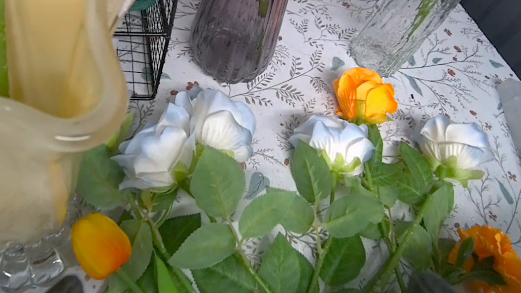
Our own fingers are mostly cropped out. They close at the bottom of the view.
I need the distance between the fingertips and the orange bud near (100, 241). about 0.180 meters
